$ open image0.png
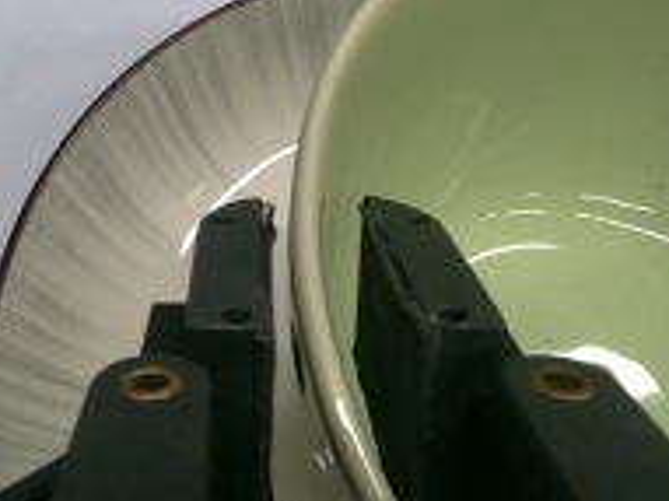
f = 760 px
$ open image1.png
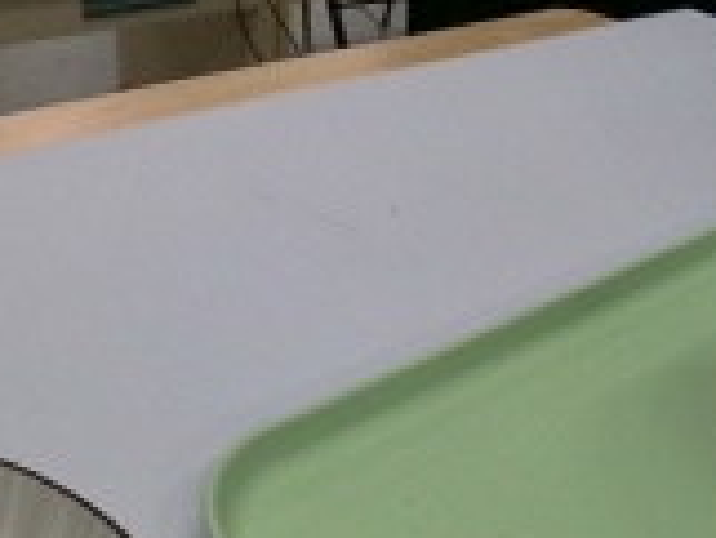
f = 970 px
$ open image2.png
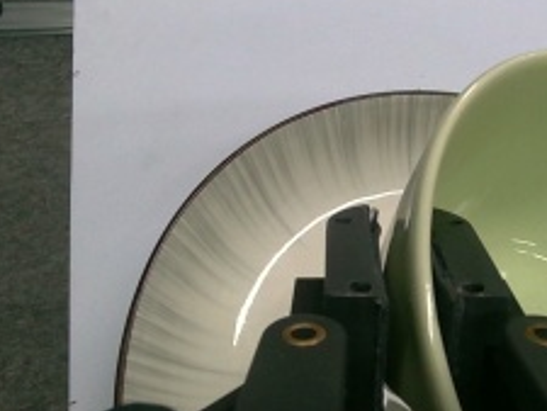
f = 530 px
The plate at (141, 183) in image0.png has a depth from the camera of 14 centimetres.
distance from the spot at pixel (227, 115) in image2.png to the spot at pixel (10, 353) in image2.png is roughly 66 centimetres
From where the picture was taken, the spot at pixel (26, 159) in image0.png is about 16 centimetres away.
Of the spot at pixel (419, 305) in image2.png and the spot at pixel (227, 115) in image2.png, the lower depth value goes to the spot at pixel (419, 305) in image2.png.
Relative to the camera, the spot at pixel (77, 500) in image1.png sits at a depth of 19 centimetres.
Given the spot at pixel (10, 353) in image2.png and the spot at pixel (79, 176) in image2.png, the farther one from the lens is the spot at pixel (10, 353) in image2.png.
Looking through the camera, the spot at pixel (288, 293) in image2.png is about 16 centimetres away.
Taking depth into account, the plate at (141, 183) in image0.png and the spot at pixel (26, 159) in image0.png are 4 centimetres apart.
